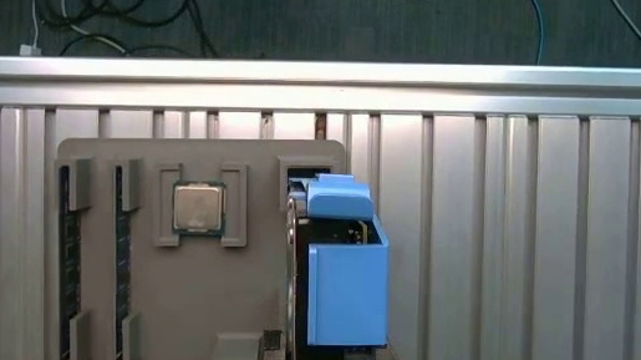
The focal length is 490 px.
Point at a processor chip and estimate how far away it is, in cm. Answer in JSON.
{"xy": [197, 201], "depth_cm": 34.2}
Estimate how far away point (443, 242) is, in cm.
36.8
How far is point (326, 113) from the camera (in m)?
0.37
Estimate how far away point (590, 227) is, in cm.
37.0
